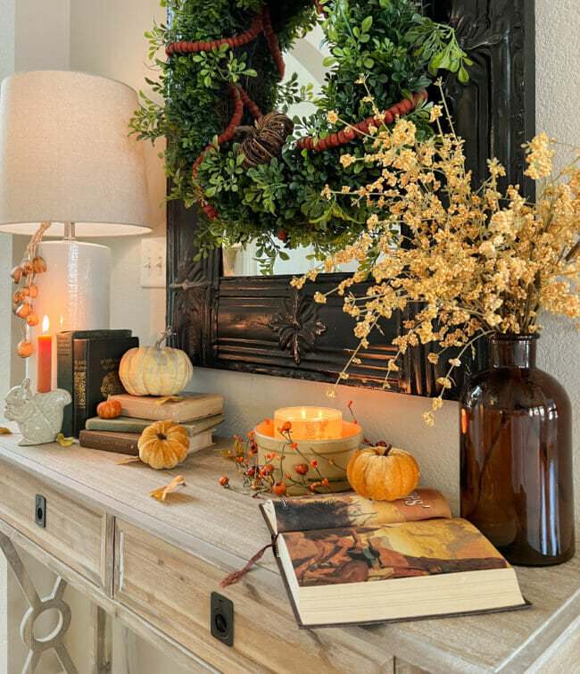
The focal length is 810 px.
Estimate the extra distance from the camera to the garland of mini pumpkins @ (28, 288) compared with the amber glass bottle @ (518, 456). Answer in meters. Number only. 0.600
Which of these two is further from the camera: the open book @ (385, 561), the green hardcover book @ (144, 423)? green hardcover book
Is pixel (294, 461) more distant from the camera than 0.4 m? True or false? True
